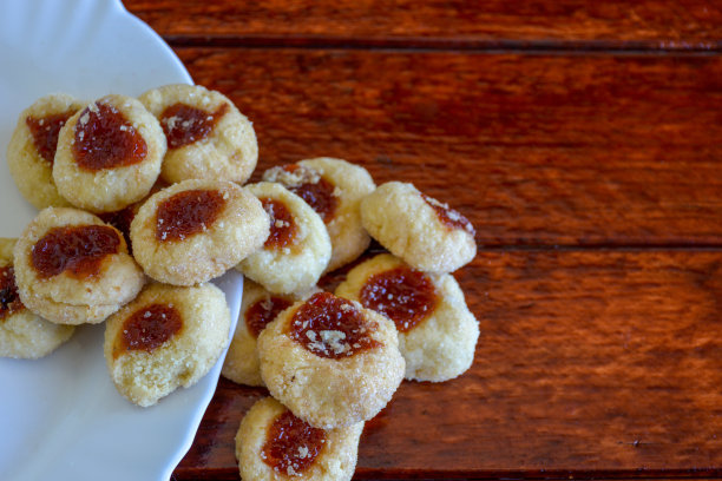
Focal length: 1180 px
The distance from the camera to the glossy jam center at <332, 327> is 0.333 metres.
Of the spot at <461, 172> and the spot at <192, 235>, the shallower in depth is the spot at <192, 235>.
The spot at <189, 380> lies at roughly 0.322 metres from the camera.
